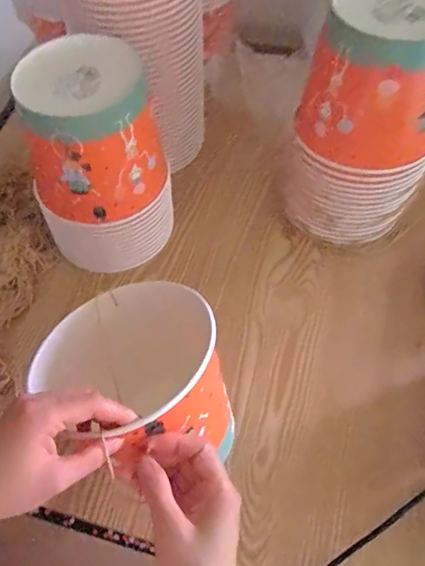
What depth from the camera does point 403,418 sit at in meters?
0.495

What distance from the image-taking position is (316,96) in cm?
51.1

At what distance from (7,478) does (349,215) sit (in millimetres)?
471

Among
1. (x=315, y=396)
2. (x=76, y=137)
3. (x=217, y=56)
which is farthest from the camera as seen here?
(x=217, y=56)

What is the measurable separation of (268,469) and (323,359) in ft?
0.467

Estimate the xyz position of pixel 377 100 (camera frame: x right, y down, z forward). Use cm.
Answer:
(15.4, -17.1, 48.0)

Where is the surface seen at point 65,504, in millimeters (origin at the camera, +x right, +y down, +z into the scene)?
(-147, 222, 448)

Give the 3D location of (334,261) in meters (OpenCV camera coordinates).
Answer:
(0.149, -0.025, 0.610)

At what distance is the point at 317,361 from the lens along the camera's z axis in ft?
1.769

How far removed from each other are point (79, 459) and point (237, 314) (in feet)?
0.980

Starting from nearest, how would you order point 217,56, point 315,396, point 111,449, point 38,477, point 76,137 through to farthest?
point 38,477
point 111,449
point 76,137
point 315,396
point 217,56

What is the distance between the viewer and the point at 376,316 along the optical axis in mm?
572

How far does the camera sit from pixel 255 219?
2.109ft

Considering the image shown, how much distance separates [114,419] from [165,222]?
1.125 feet

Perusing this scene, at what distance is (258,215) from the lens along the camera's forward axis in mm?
645

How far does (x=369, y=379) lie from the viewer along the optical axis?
527mm

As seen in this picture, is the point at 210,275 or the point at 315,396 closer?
the point at 315,396

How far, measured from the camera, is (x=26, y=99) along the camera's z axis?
464 millimetres

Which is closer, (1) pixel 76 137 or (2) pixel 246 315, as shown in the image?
(1) pixel 76 137

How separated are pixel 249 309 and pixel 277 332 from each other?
42 millimetres

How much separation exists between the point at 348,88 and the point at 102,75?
236 millimetres

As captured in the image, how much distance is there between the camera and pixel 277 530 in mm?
435

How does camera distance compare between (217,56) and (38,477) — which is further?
(217,56)
